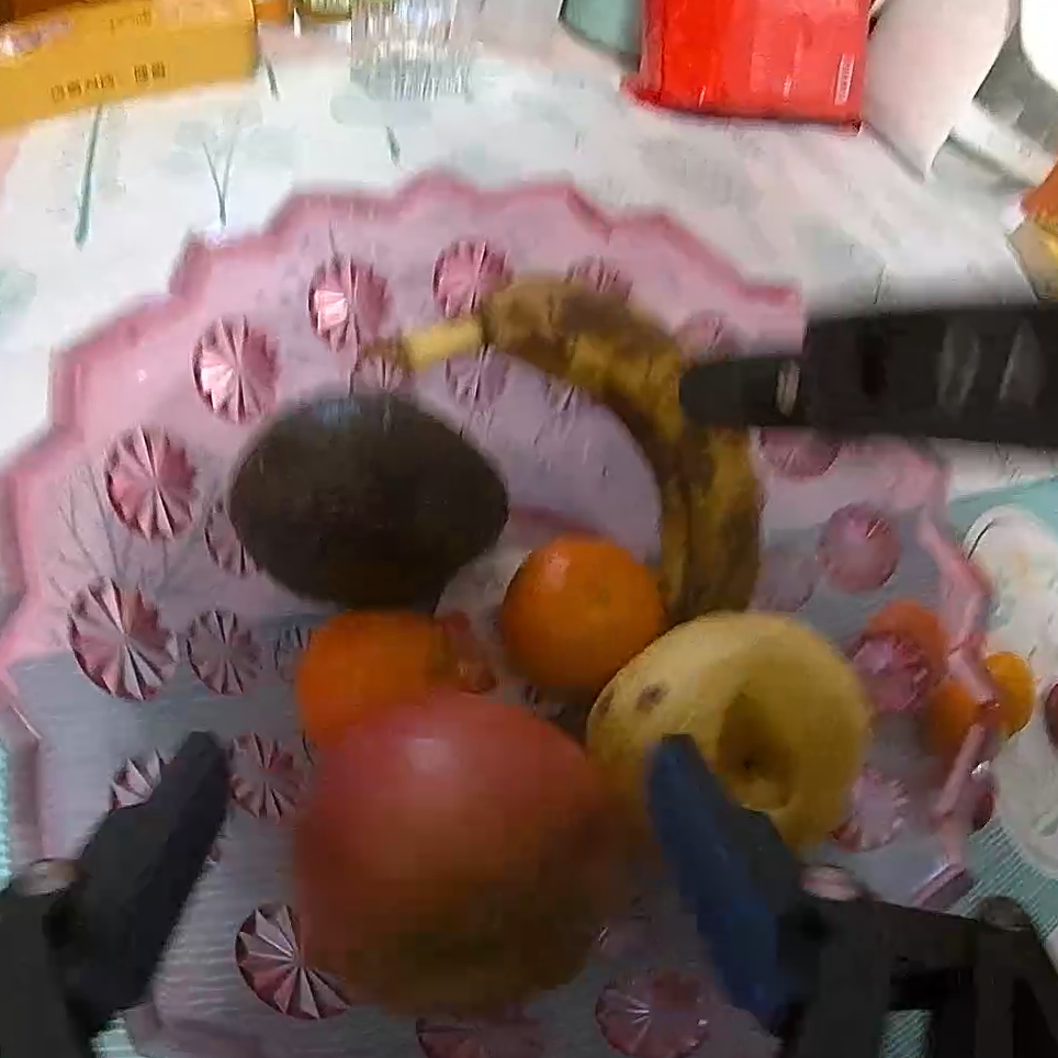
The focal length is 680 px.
Query: which is nearer, the pink scalloped plate or the banana near [583, 338]
Result: The pink scalloped plate.
Query: Not the length, the width: how wide is the dark avocado?
Result: 0.061 meters.
Query: Distance of the yellow pear near [772, 705] relative to the banana near [583, 338]?
Result: 0.119 meters.
Query: How far is the yellow pear from where the picture was taken?
Result: 0.136 meters.
